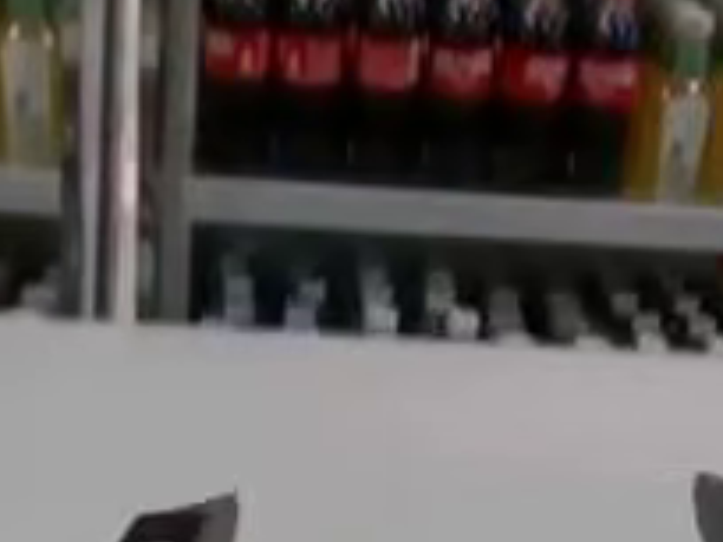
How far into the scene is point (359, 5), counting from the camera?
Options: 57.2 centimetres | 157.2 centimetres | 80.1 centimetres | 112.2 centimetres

112.2 centimetres

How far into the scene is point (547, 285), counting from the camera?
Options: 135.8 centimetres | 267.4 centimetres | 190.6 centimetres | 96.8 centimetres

135.8 centimetres

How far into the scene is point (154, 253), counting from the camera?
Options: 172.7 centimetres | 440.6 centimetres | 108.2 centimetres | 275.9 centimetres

108.2 centimetres

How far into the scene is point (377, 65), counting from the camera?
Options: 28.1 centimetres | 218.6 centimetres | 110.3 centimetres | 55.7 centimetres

110.3 centimetres

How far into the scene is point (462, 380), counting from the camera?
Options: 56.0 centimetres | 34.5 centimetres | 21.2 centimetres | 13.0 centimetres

56.0 centimetres

